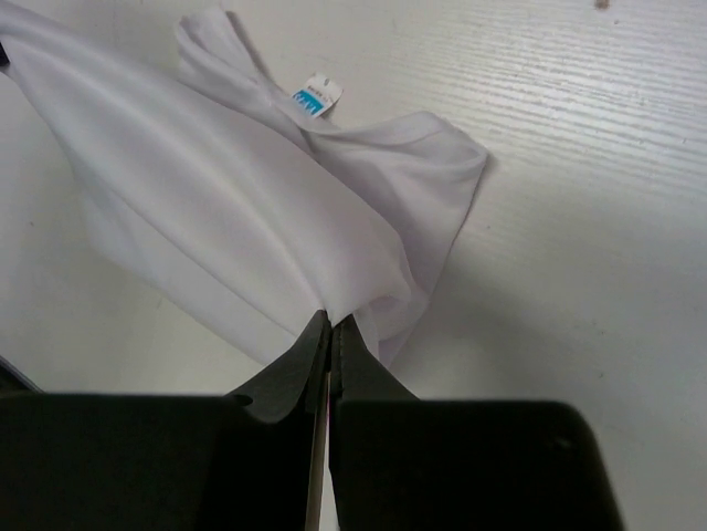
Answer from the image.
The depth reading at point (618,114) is 20 cm.
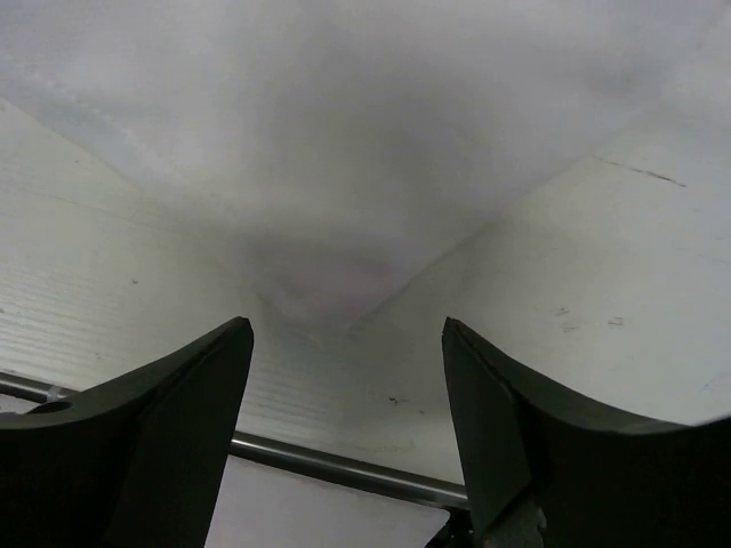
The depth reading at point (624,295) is 15 cm.
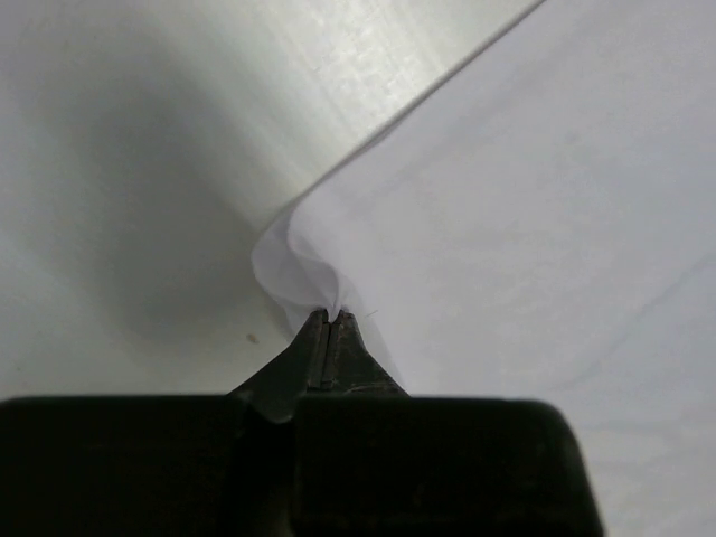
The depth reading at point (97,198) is 16 cm.
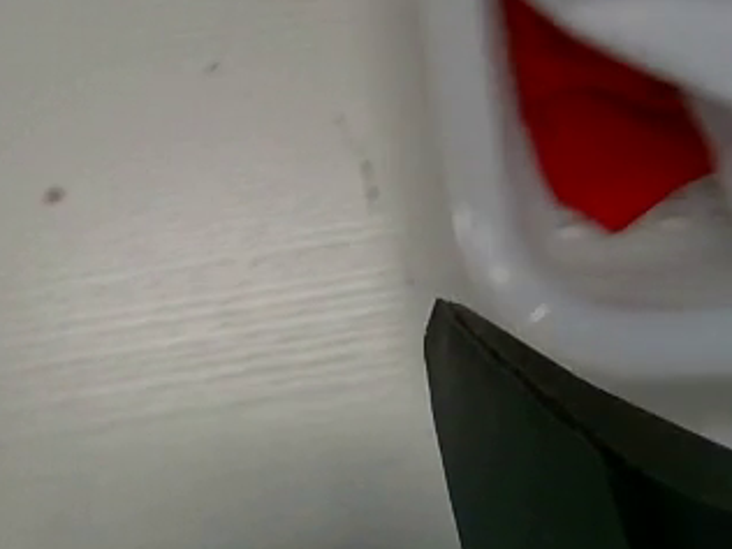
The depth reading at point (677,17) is 23 cm.
